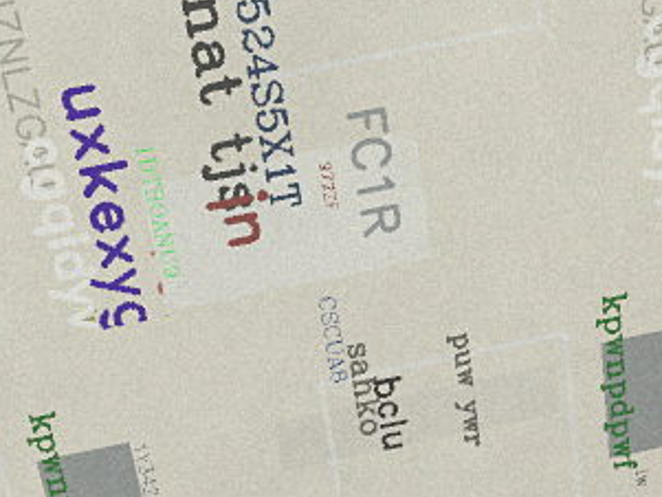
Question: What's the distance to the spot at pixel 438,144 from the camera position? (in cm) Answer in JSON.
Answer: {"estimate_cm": 16.9}

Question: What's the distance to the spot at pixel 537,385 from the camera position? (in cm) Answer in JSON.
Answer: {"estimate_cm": 18.4}

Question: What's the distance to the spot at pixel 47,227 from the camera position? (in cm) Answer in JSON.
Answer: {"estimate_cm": 15.8}

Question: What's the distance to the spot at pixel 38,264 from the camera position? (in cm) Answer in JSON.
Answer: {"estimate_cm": 15.9}

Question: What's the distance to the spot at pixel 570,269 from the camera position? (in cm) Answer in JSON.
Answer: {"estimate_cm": 18.0}

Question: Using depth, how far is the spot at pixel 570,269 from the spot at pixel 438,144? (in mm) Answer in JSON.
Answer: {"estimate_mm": 37}

